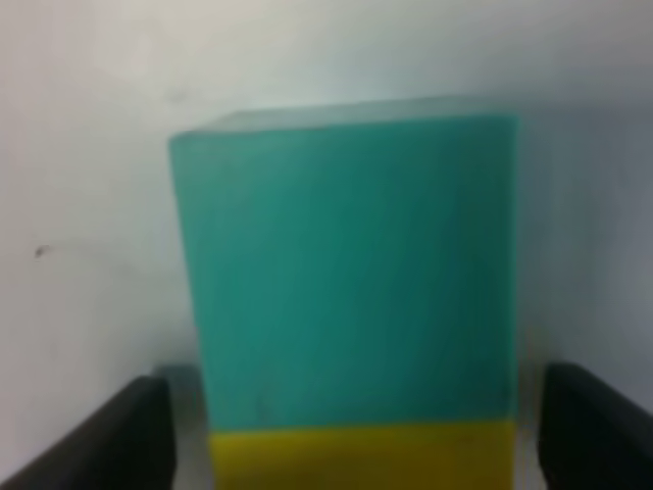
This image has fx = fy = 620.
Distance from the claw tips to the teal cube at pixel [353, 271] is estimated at 42 mm.
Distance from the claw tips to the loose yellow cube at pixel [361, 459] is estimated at 24 mm.
